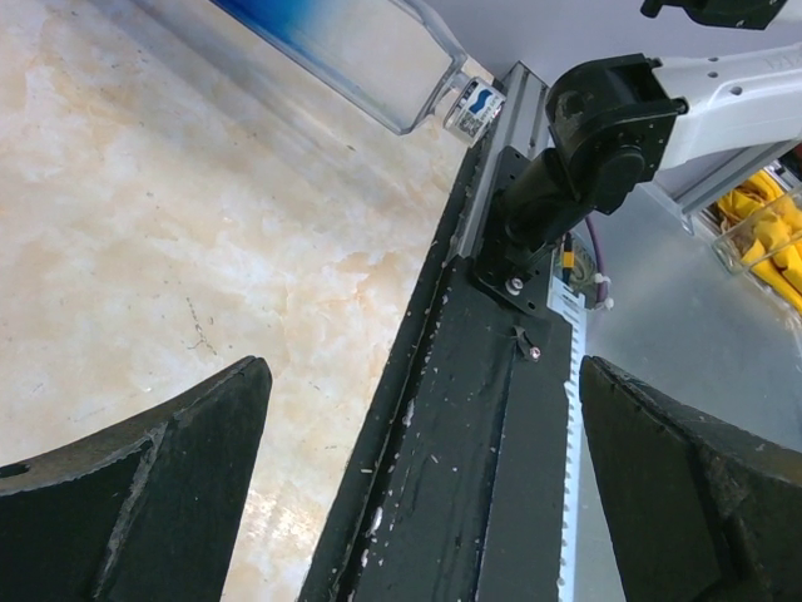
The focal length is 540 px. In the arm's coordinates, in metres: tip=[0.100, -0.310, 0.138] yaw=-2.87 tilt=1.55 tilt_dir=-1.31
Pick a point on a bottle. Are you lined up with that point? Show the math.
Bottle: at (379, 47)
Where the gripper would land if lowered straight down: (268, 507)
Error right in the picture ≈ -0.014 m (as if seen from straight overhead; perspective puts the point's pixel right of the landing spot)
Error up in the picture ≈ 0.210 m
Picture right, in the arm's axes = (cos(yaw), sin(yaw)) = (cos(-2.87), sin(-2.87)) = (-0.963, -0.268)
Picture up, in the arm's axes = (-sin(yaw), cos(yaw)) = (0.268, -0.963)
Move = error right · picture right + error up · picture up = -0.014 · (-0.963, -0.268) + 0.210 · (0.268, -0.963) = (0.070, -0.198) m
Target = tip + move = (0.100, -0.310) + (0.070, -0.198) = (0.170, -0.508) m
Distance to move = √(0.070² + (-0.198)²) = 0.210 m
Lined up (within 0.02 m)? 0.210 ≥ 0.02, so no
